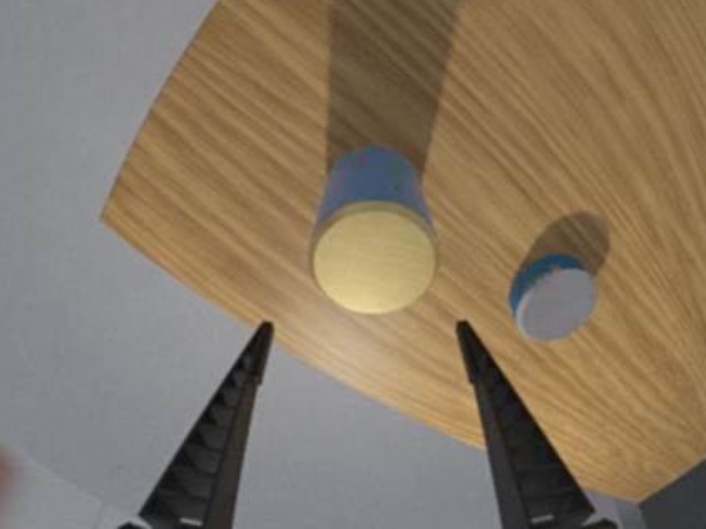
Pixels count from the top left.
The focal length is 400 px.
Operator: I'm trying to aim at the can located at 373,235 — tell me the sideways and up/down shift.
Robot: right 5 mm, up 18 mm
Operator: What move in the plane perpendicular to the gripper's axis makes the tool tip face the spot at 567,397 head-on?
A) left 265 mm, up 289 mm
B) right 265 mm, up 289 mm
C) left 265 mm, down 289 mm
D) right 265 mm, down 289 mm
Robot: D)
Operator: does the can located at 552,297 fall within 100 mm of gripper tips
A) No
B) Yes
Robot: A)
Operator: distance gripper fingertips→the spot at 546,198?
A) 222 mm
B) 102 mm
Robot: A)
